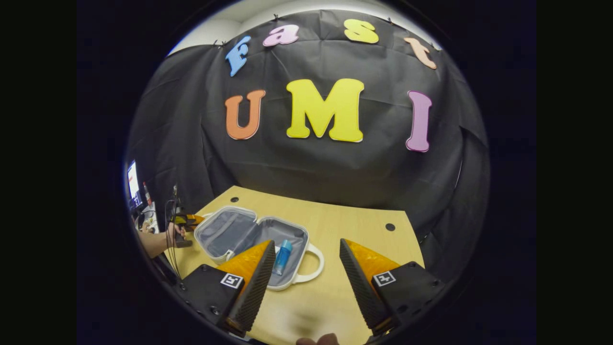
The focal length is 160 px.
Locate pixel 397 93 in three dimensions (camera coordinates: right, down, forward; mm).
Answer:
(442, -501, 515)

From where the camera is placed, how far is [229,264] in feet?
0.32

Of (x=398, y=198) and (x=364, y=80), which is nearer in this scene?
(x=364, y=80)

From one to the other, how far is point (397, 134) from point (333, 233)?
60.1 centimetres

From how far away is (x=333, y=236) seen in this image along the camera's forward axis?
623 millimetres

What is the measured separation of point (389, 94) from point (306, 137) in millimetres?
495

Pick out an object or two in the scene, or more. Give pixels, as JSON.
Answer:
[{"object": "blue bottle", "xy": [282, 256]}, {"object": "table", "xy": [334, 286]}]

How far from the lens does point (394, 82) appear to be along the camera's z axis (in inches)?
19.26

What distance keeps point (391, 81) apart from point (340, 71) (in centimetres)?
25.2

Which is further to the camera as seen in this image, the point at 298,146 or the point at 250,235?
the point at 298,146

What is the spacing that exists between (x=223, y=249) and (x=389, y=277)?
51.5 cm

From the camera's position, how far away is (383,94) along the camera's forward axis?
21.31 inches

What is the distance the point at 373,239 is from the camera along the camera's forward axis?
58.7 centimetres

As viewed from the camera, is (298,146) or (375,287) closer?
(375,287)

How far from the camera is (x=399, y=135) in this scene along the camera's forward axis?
61.3 centimetres

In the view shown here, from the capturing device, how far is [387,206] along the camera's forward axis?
805mm

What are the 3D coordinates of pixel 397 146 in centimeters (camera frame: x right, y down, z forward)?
(45.1, -22.4, 64.2)

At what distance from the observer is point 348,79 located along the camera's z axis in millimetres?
556
